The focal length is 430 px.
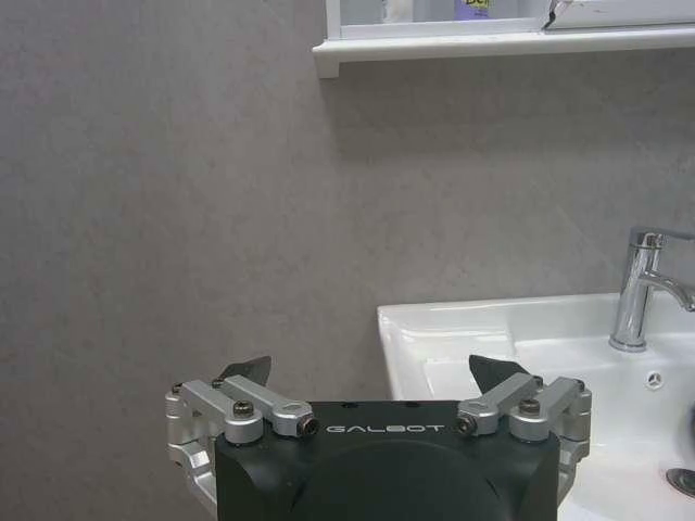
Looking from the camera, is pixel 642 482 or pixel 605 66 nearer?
pixel 642 482

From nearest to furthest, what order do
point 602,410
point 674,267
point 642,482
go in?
point 642,482 → point 602,410 → point 674,267

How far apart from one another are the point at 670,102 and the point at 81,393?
109.3 centimetres

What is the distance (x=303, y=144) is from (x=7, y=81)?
1.501 feet

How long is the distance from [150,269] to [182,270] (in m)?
0.054

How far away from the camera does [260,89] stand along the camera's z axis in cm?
64.9

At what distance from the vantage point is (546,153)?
2.211 ft

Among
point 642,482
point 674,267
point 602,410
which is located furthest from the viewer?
point 674,267

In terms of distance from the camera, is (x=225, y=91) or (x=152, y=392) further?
(x=152, y=392)

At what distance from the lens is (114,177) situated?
0.673 meters

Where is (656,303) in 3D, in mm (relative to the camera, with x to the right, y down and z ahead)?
(512, 63, 709)

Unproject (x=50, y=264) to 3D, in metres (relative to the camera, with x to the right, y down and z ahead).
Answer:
(-0.498, -0.003, 0.701)

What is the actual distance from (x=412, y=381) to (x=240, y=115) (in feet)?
1.541

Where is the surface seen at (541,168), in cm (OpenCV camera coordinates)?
(30.5, -15.5, 67.9)

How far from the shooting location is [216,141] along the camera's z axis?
66.4cm

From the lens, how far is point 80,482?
791 mm

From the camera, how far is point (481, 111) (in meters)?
0.659

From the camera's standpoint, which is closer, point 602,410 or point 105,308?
point 602,410

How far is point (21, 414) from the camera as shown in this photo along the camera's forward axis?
2.484ft

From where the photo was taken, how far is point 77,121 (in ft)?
2.148

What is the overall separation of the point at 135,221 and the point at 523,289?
655mm

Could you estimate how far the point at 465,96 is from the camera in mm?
653

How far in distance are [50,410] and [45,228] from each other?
0.332 metres
